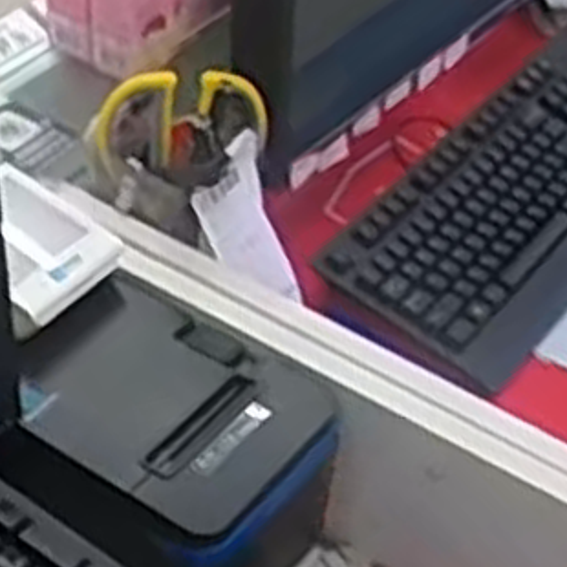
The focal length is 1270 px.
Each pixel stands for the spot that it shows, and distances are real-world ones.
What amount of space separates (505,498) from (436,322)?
9.23 inches

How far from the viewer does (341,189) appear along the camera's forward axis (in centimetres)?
102.8

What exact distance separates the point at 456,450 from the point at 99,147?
0.986 feet

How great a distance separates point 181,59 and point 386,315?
236 millimetres

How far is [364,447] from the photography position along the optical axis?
724 mm

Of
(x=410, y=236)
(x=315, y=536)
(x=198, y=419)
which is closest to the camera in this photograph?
(x=198, y=419)

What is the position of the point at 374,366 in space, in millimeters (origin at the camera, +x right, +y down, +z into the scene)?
(52, 48, 732)

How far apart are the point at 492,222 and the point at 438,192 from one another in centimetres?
4.7

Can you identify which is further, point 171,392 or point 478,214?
point 478,214

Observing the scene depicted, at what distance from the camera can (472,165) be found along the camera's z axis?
101.2cm

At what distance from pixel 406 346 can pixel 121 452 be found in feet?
0.946

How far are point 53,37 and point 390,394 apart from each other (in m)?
0.391

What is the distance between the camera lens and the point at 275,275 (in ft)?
2.756

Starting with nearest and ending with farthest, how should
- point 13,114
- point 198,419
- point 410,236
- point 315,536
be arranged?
point 198,419
point 315,536
point 13,114
point 410,236

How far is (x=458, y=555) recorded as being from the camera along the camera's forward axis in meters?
0.732

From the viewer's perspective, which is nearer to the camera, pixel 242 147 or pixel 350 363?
pixel 350 363

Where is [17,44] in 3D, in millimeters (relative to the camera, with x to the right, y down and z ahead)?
(-195, -174, 944)

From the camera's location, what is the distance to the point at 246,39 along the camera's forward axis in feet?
2.923

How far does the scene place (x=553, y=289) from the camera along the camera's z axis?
3.193 ft

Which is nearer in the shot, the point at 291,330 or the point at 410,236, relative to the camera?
the point at 291,330

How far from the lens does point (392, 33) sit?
1292mm

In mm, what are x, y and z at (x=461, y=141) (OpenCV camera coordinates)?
(139, -110, 1030)

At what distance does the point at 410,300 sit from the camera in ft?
2.999
